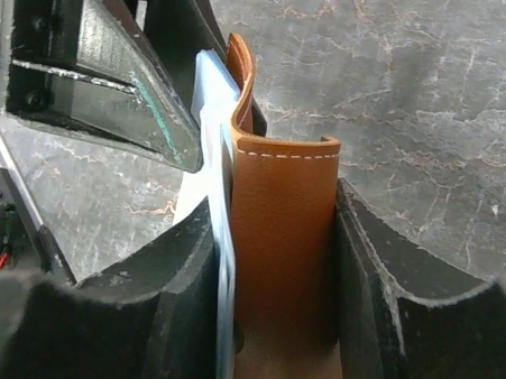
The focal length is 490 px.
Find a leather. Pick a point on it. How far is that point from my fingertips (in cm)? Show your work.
Where the fingertips would meet: pixel (284, 187), depth ≈ 15.0 cm
Leather: pixel (283, 169), depth ≈ 10.7 cm
Forward = object depth − fingertip depth = 10.7 − 15.0 = -4.3 cm
Right of the fingertips ≈ 0.0 cm
Down from the fingertips ≈ -0.9 cm
Distance = √(forward² + right² + down²) = √((-4.3)² + 0.0² + (-0.9)²) = 4.4 cm
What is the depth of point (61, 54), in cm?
18.7
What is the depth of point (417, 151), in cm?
23.7
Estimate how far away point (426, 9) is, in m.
0.255
